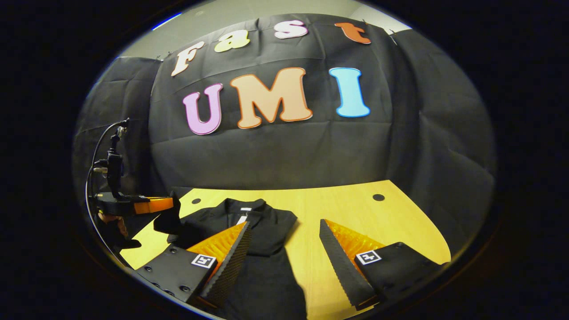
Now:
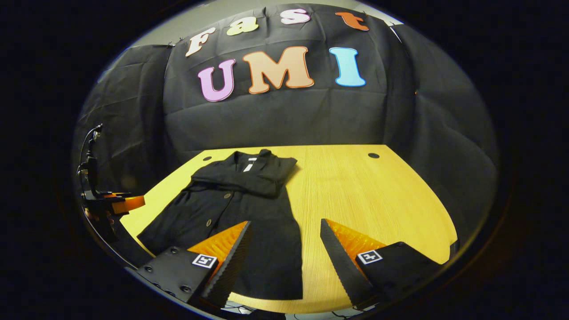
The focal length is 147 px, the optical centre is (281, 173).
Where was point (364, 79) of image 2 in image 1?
[368, 107]
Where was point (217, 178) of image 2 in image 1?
hidden
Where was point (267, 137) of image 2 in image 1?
[261, 180]
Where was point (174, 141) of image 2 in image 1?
[161, 174]
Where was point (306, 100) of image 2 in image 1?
[303, 136]
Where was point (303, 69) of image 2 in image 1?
[300, 97]
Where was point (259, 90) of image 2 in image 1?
[249, 124]
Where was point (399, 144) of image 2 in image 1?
[402, 178]
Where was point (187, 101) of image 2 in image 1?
[173, 130]
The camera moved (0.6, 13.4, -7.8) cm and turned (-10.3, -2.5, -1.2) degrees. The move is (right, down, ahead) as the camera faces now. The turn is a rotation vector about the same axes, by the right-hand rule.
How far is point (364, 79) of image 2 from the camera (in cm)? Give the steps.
Same point in image 1: (368, 107)
Lens distortion: too large to triangulate
Depth by eye ≈ 55.1 cm
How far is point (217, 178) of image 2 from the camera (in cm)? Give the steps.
Same point in image 1: hidden, so can't triangulate
Depth by eye ≈ 40.0 cm
